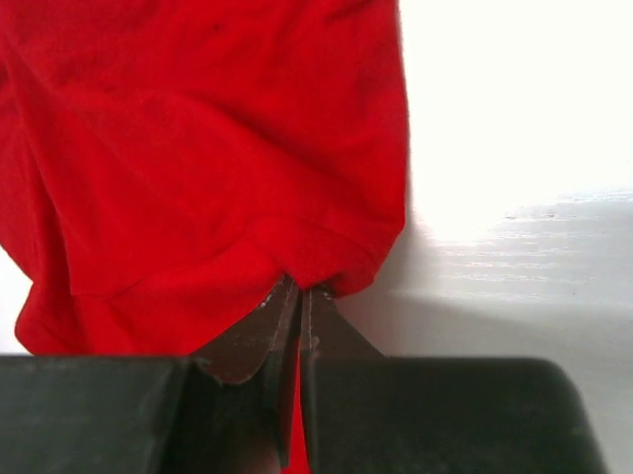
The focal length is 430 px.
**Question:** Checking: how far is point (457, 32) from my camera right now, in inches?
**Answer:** ~5.3 in

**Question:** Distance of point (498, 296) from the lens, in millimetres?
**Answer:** ~144 mm

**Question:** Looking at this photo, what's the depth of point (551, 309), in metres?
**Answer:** ~0.135 m

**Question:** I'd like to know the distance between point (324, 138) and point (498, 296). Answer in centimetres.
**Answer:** ~8.3 cm

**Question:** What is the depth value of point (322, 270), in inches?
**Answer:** ~5.8 in

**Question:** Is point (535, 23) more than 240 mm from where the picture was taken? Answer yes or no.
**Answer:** No

